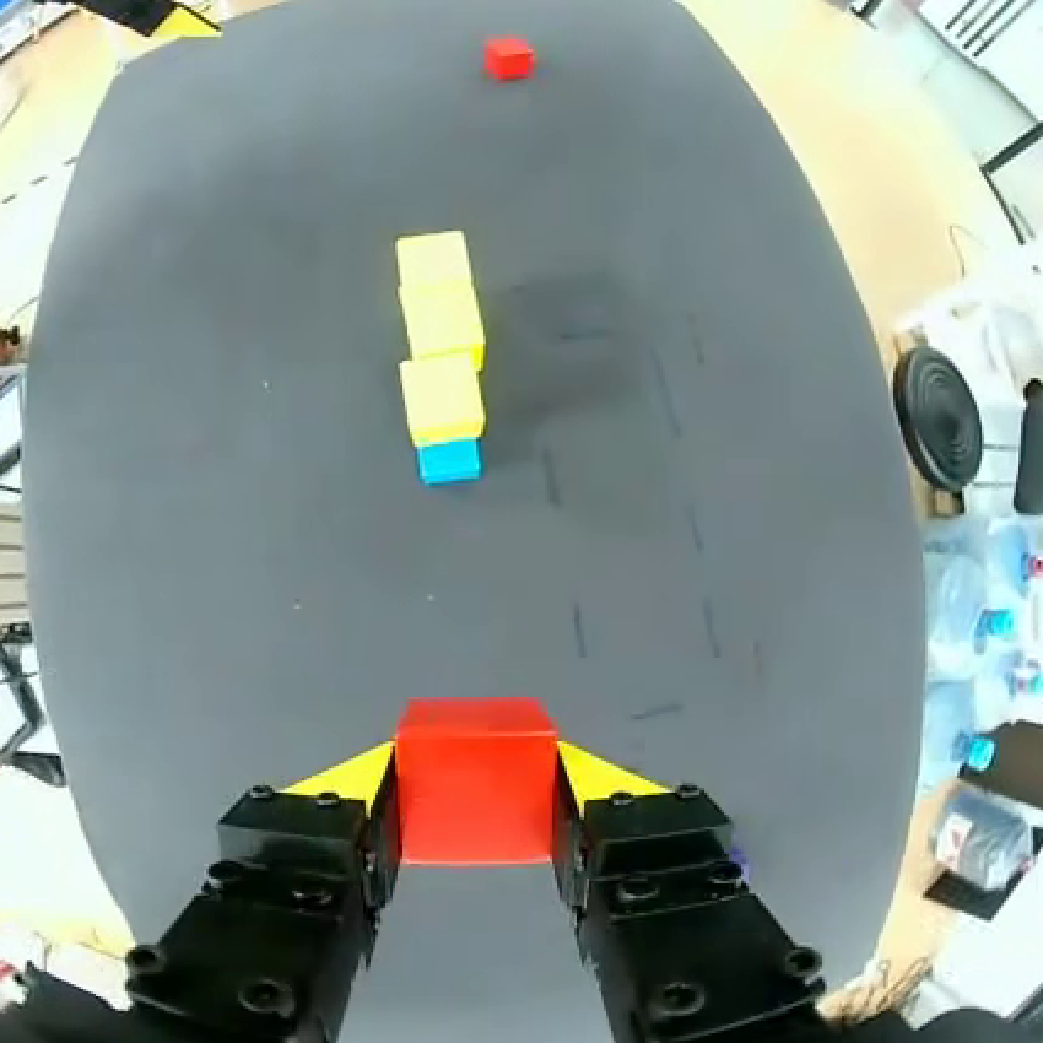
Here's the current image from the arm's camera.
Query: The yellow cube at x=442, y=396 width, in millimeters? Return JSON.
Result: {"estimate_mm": 30}
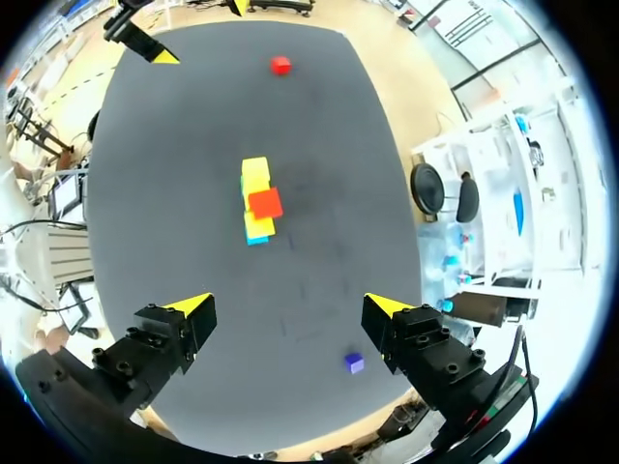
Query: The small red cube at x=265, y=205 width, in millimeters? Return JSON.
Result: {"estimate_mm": 32}
